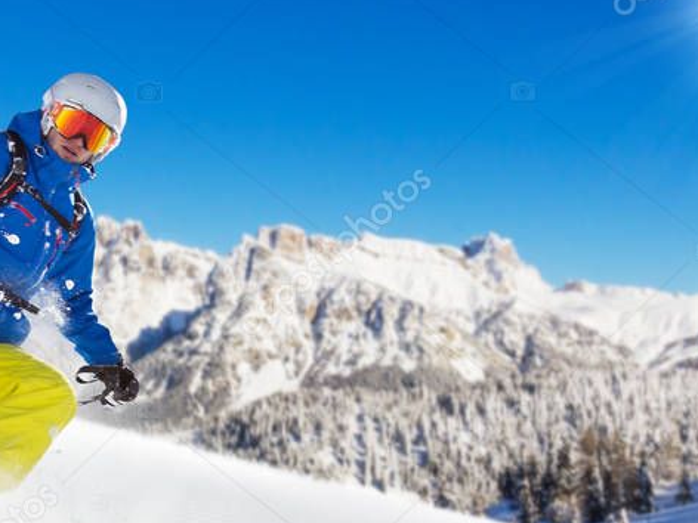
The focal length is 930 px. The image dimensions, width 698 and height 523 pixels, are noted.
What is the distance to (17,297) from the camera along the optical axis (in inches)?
223

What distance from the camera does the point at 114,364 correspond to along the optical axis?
6184 mm

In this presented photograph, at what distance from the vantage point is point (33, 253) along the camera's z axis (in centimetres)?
571

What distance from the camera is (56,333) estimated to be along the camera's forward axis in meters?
6.45

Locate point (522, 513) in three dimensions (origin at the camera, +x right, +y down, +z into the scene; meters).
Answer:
(14.56, 21.35, 79.03)

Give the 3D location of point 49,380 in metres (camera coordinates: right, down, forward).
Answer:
(-1.82, 0.72, 5.49)

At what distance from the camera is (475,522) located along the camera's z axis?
35.4 feet

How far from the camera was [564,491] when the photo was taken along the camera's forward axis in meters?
76.9

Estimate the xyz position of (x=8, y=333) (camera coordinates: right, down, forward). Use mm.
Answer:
(-2152, 451, 5686)

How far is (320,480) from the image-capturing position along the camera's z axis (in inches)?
491

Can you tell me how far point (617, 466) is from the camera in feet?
253

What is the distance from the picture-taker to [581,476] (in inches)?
3070
